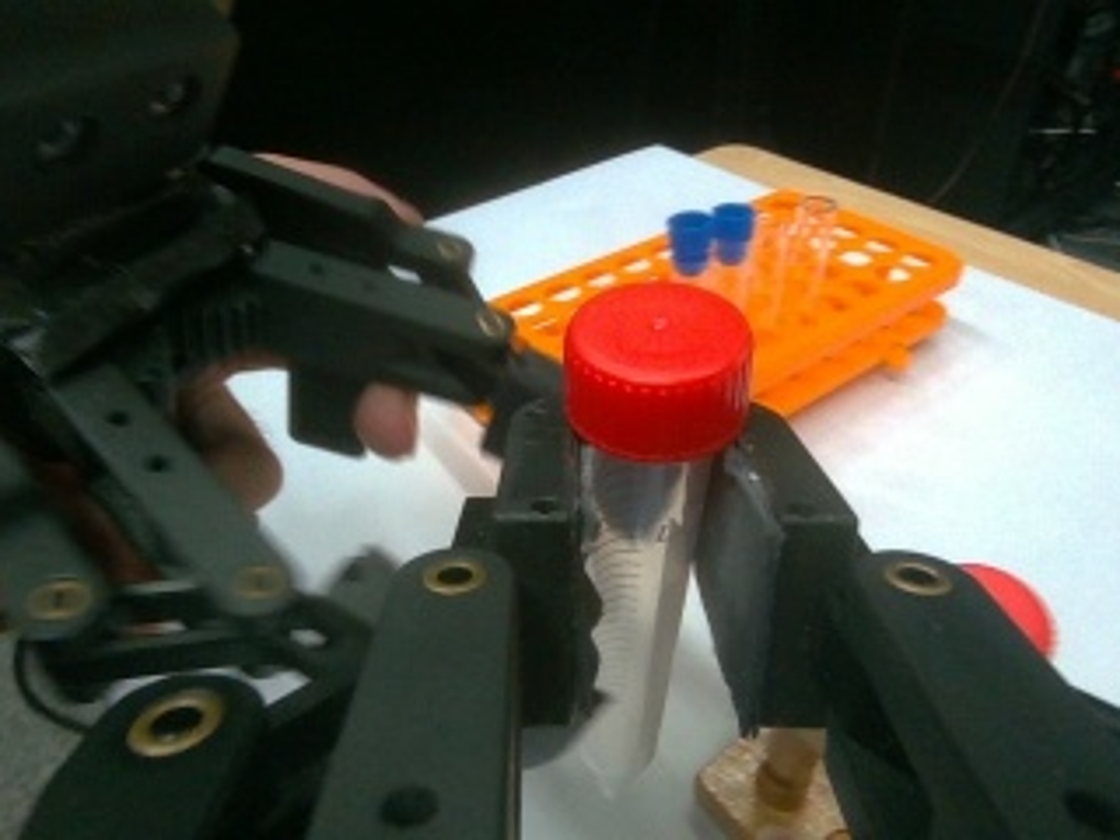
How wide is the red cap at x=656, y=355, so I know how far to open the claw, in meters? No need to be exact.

About 0.02 m

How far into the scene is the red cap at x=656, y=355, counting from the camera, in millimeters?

About 70 mm

